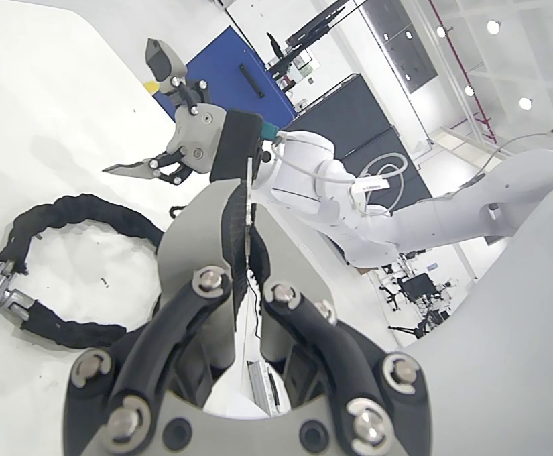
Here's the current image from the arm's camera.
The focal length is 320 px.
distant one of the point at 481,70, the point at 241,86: the point at 481,70
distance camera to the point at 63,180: 349 mm
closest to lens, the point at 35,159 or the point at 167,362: the point at 167,362
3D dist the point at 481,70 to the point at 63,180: 7122 mm
